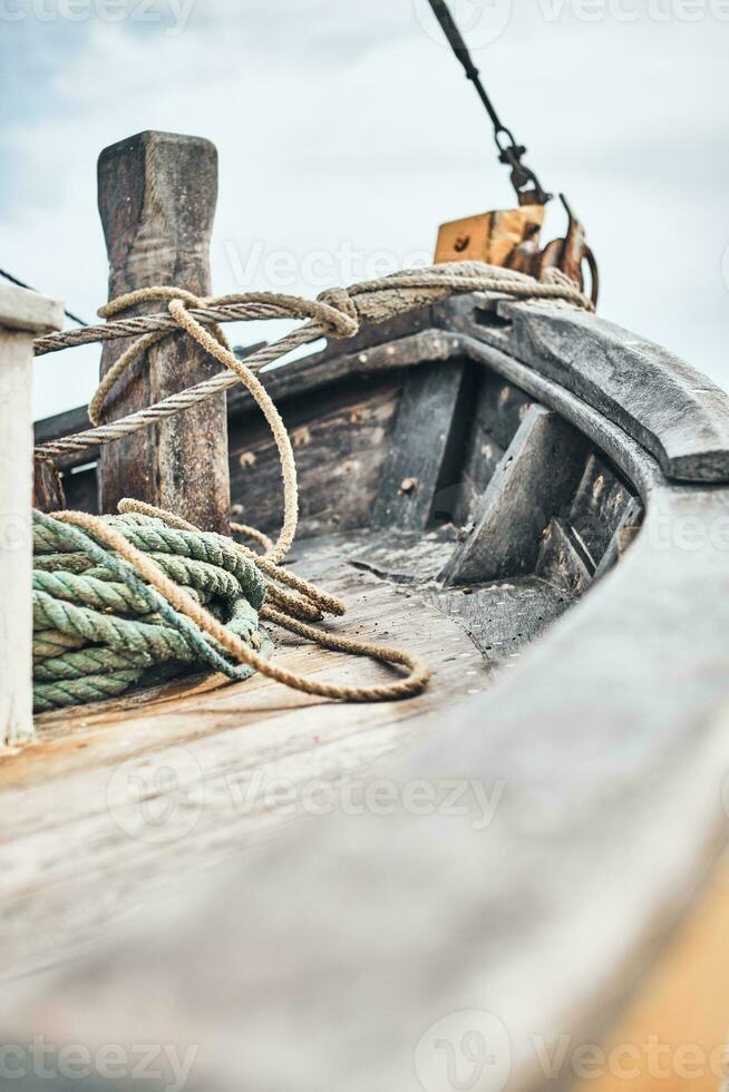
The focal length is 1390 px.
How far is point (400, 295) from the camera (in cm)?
267.8
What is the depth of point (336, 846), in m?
0.97
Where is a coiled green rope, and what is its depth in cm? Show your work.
Pixel: (129, 612)
Endpoints: (33, 625), (265, 587)
Span in pixels = √((265 − 33)² + (625 − 587)²) = 235 px
Real span ≈ 28.8 cm
Distance from the camera = focal length × real span ÷ span in pixels = 1390 × 28.8 ÷ 235 = 170.3 cm
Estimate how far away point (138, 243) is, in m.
2.41
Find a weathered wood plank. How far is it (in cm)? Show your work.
Pixel: (178, 256)
Endpoints: (155, 133), (172, 510)
Span in pixels = √((172 − 155)² + (510 − 133)²) = 377 px
Real span ≈ 65.4 cm
Distance from the camera = focal length × real span ÷ span in pixels = 1390 × 65.4 ÷ 377 = 241.1 cm
